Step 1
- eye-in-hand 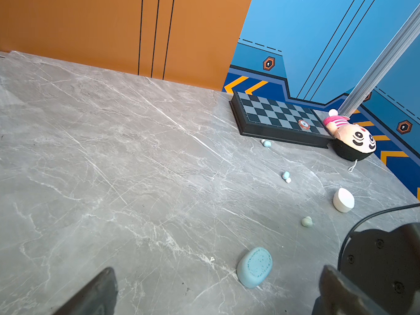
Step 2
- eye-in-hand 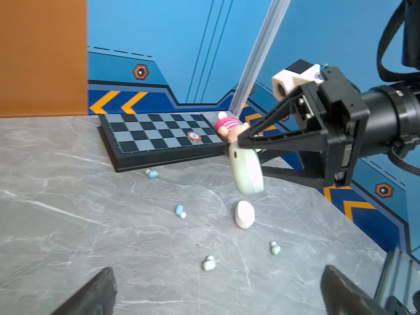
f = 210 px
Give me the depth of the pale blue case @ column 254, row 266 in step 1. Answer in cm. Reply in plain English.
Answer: The pale blue case @ column 254, row 266 in step 1 appears at a camera distance of 30.2 centimeters.
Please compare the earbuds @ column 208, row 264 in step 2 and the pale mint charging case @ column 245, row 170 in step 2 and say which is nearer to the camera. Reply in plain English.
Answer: When the earbuds @ column 208, row 264 in step 2 and the pale mint charging case @ column 245, row 170 in step 2 are compared by distance to the camera, the closer is the pale mint charging case.
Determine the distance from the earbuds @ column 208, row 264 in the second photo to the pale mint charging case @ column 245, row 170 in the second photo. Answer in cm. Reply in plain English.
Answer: The earbuds @ column 208, row 264 in the second photo and the pale mint charging case @ column 245, row 170 in the second photo sit about 22.8 centimeters from each other.
